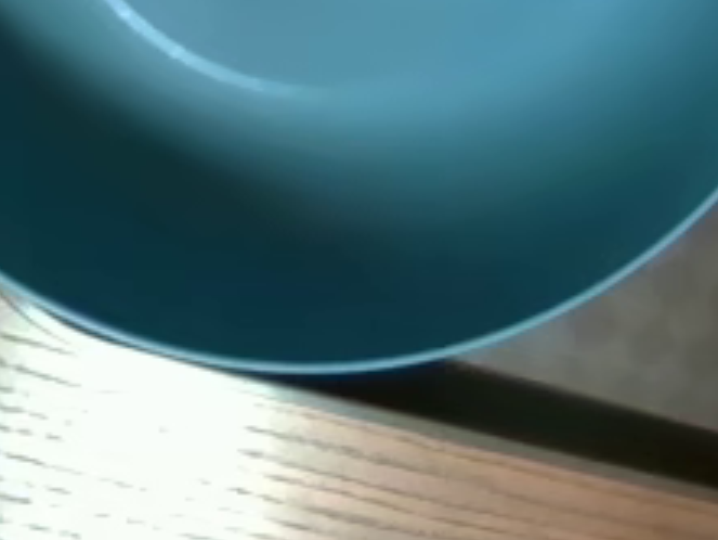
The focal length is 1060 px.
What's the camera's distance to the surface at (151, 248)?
0.209 m.
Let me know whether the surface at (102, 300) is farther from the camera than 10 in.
No.
